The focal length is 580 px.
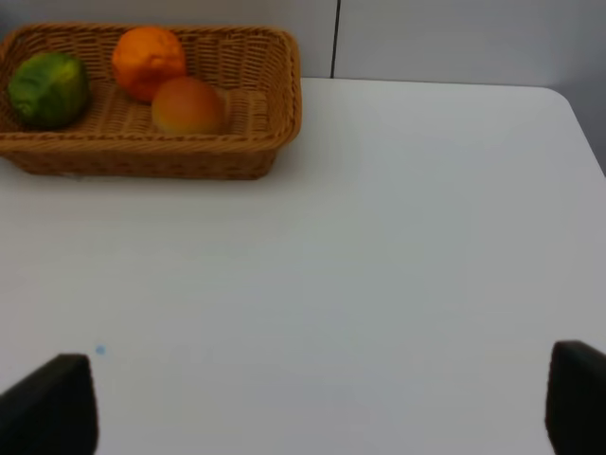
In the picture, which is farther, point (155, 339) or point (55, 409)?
point (155, 339)

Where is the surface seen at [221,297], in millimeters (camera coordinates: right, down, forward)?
(-65, 53, 449)

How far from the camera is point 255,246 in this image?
1.588ft

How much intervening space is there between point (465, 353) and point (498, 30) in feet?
1.163

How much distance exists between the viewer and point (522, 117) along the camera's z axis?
0.619 m

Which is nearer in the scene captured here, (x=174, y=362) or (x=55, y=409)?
(x=55, y=409)

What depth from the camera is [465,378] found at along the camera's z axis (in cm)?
41.2

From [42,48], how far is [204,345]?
1.225 feet

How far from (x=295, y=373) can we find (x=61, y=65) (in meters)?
0.356

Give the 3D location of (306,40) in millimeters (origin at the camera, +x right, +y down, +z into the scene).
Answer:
(1, -201, 618)

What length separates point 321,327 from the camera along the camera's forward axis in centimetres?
43.5

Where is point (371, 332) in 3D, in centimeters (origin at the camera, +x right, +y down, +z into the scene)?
(5.0, 7.8, 43.4)

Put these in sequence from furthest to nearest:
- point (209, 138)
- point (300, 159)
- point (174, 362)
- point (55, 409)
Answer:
point (300, 159), point (209, 138), point (174, 362), point (55, 409)

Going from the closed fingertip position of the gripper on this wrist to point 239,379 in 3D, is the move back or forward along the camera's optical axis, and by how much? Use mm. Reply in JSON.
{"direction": "forward", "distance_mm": 284}

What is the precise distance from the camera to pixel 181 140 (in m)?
0.483

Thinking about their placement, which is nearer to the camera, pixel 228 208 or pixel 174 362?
pixel 174 362

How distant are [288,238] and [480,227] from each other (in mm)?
170

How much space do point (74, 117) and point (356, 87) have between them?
294mm

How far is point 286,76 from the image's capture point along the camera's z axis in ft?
1.828

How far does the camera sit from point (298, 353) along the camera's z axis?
16.51 inches

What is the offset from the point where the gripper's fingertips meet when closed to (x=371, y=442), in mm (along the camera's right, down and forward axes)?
(41, 109, 259)

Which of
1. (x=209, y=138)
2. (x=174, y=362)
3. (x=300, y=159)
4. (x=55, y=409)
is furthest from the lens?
(x=300, y=159)

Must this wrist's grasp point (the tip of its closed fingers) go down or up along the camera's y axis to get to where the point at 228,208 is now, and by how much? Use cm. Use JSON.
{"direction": "up", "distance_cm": 4.9}

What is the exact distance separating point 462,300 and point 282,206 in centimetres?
17.4

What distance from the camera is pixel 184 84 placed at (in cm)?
53.4

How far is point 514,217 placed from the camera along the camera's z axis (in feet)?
1.705

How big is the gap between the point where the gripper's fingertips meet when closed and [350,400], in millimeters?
292
